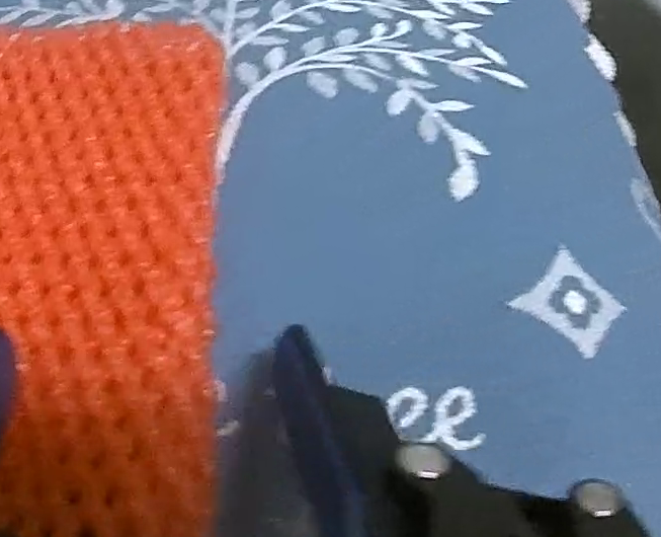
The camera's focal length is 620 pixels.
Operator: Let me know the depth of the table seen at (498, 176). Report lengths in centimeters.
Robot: 17.5 centimeters
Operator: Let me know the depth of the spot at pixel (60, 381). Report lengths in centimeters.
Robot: 10.8 centimeters
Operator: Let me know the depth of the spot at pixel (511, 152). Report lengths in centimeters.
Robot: 18.2 centimeters
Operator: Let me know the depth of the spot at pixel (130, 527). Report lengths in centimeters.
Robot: 9.7 centimeters
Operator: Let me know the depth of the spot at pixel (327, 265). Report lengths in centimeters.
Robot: 15.2 centimeters
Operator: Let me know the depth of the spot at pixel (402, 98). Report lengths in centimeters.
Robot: 19.0 centimeters
